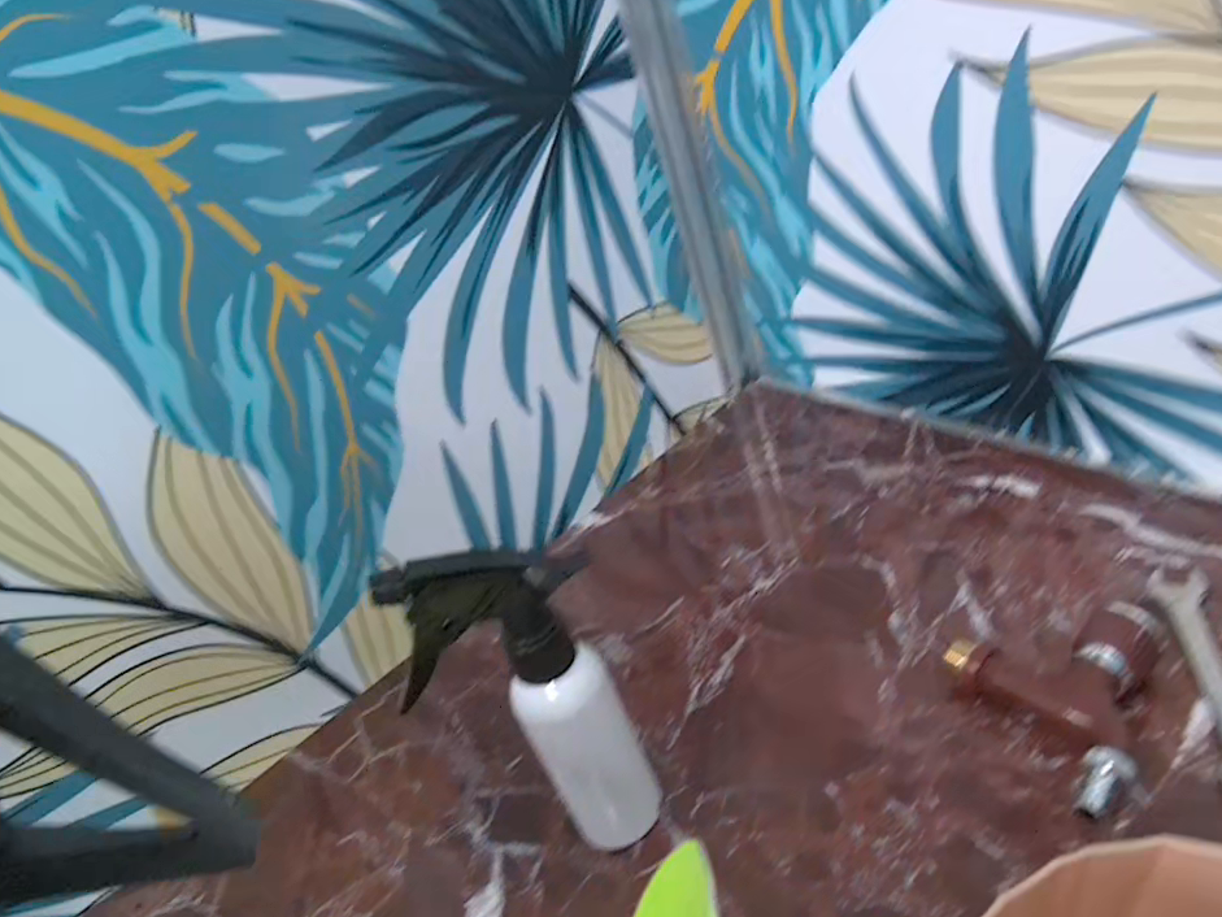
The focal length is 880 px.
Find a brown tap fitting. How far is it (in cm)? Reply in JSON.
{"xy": [1072, 695], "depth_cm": 44.0}
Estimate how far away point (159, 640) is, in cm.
59.3
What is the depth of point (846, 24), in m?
0.586
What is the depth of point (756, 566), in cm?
61.6
